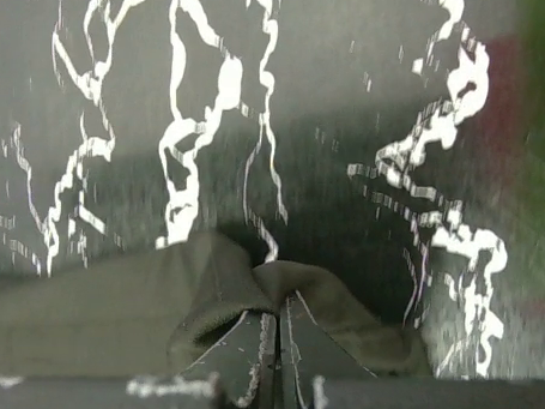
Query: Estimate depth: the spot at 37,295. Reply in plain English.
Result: The camera is 240 millimetres from the spot at 37,295.
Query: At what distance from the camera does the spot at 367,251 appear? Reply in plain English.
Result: 206 millimetres from the camera.
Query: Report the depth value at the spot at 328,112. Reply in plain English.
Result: About 213 millimetres from the camera.
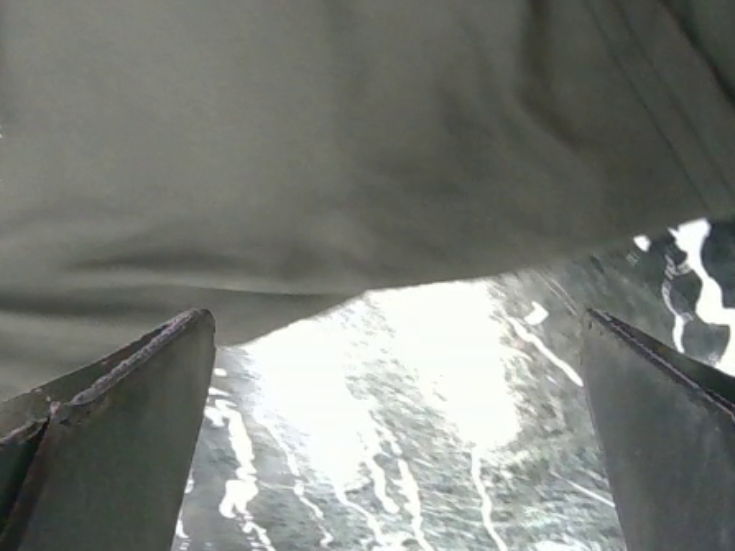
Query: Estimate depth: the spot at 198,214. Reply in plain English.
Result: The camera is 216 millimetres from the spot at 198,214.
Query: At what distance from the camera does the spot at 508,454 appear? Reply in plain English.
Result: 204 millimetres from the camera.
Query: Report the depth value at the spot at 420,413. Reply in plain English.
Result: About 212 millimetres from the camera.
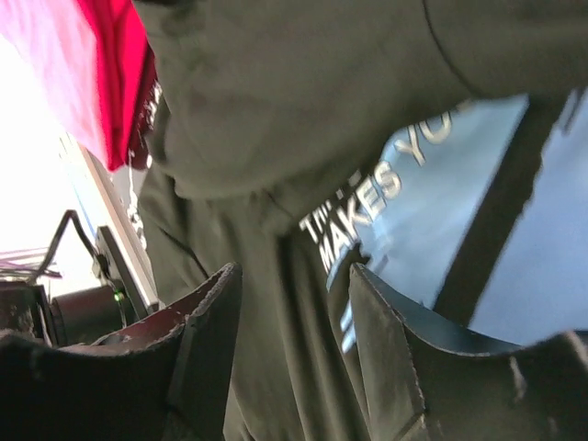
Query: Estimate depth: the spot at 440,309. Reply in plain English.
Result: The camera is 130 millimetres from the spot at 440,309.
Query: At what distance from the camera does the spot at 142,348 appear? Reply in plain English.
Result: 65 millimetres from the camera.
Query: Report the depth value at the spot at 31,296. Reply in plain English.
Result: About 307 millimetres from the camera.
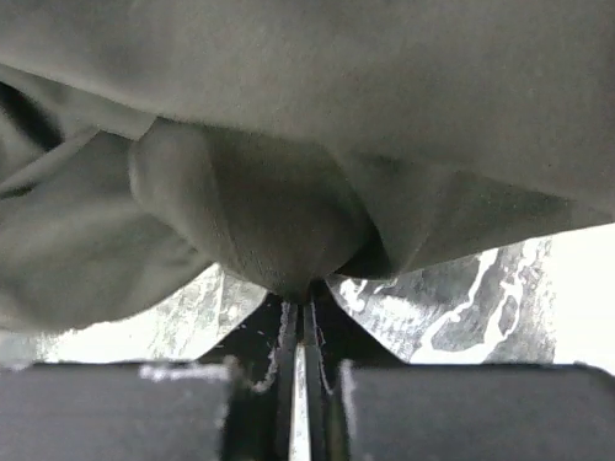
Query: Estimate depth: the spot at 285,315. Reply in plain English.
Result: The camera is 104 millimetres from the spot at 285,315.
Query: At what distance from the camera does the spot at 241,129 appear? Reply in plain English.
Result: 102 millimetres from the camera.
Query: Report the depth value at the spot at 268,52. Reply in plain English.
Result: About 94 millimetres from the camera.
